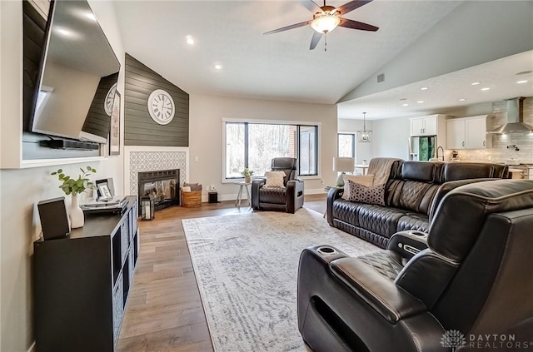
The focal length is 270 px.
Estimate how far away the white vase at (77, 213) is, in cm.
180.1
